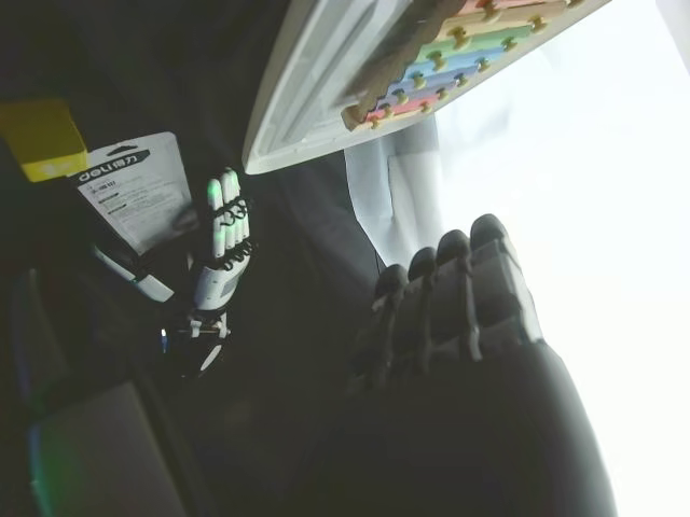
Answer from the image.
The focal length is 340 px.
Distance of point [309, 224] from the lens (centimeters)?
76.3 cm
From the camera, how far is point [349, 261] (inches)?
31.0 in
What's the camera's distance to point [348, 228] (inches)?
30.3 in
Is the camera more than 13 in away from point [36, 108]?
no
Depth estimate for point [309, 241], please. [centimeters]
78.7 cm
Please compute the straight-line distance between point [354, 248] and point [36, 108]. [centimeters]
64.7 cm
